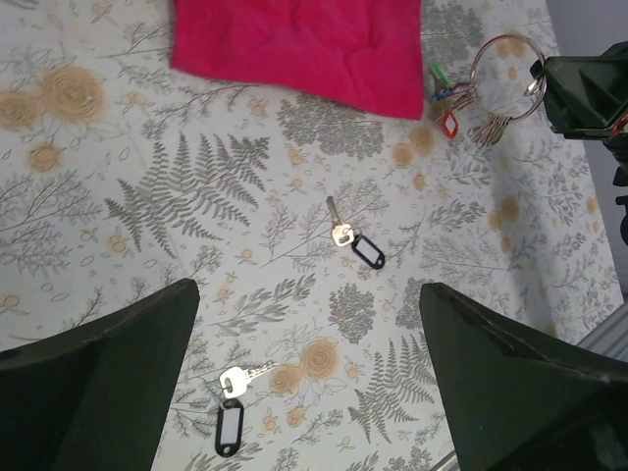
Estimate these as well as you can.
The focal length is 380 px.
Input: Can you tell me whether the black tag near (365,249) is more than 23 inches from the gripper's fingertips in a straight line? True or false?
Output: False
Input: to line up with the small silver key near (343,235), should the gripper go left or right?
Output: Right
